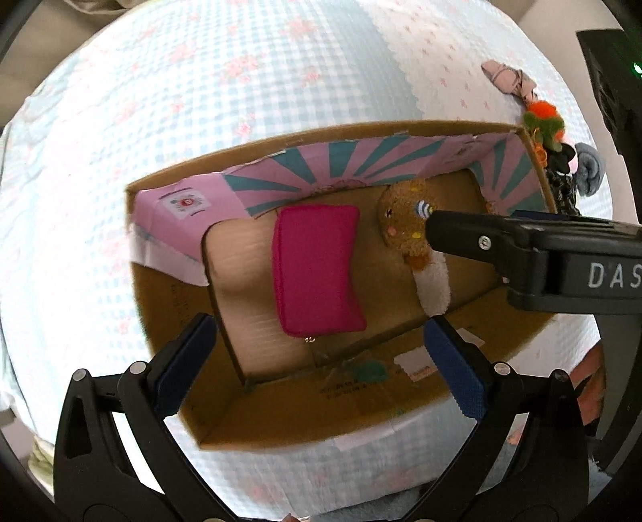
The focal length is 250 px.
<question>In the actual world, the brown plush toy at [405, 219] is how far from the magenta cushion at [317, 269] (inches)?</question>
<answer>That's roughly 3.5 inches.</answer>
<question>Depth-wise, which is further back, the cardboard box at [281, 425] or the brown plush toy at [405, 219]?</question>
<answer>The brown plush toy, I'd say.</answer>
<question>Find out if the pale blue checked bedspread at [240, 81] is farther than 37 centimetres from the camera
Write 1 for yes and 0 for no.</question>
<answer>0</answer>
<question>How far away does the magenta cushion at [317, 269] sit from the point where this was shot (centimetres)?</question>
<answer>Approximately 18.4 centimetres.</answer>
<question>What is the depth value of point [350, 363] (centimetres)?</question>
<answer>19.8 centimetres from the camera.</answer>
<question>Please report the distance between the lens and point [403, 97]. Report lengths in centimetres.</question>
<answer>Looks like 24.7 centimetres.</answer>
